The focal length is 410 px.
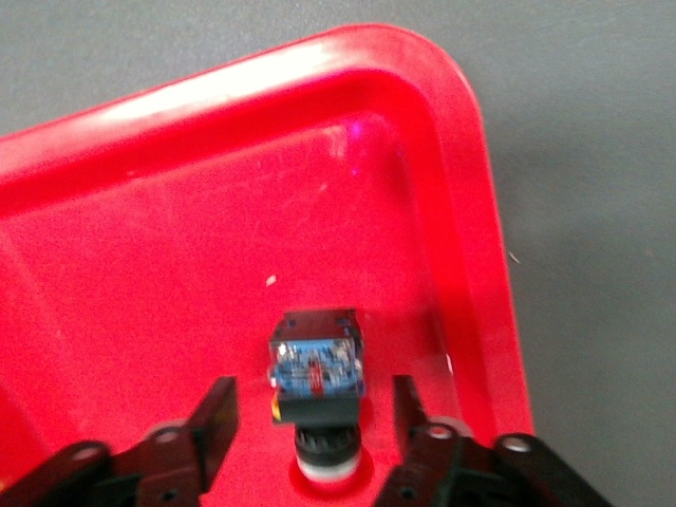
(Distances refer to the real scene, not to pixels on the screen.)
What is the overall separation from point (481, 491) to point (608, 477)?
0.478ft

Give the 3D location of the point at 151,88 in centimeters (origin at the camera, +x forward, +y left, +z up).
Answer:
(15.7, 7.3, 6.6)

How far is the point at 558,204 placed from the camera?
0.161 m

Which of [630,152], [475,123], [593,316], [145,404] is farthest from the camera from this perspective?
[145,404]

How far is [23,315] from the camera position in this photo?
190mm

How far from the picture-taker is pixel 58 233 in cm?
17.7

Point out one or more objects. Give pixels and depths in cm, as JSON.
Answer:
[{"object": "button", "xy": [317, 364], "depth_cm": 15.3}, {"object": "tray floor", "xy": [158, 211], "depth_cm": 17.0}]

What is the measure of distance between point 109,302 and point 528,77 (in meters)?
0.197

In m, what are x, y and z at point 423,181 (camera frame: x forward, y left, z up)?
(0.153, -0.031, 0.029)

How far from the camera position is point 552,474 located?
0.094 meters

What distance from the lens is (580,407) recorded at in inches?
7.43

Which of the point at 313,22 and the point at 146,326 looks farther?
the point at 146,326

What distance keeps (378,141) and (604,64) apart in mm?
84

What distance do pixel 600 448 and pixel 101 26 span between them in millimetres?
281

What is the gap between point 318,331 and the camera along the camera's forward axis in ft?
0.519

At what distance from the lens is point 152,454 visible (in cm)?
10.6

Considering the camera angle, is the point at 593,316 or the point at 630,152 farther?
the point at 593,316

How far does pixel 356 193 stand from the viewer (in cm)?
16.3
